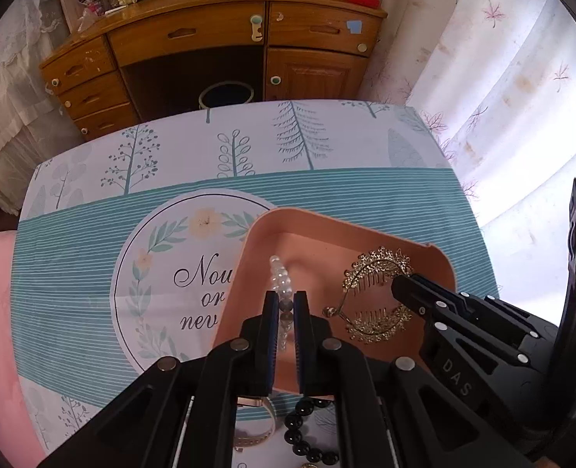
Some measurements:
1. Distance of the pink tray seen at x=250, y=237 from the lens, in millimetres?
192 millimetres
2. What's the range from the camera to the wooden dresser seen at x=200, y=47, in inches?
22.8 inches
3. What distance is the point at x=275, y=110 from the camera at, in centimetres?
30.9 centimetres
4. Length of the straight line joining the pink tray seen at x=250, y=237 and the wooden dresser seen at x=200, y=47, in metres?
0.781 metres
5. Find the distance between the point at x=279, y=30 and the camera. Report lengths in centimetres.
55.5 centimetres
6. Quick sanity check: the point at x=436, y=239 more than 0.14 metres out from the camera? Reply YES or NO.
YES
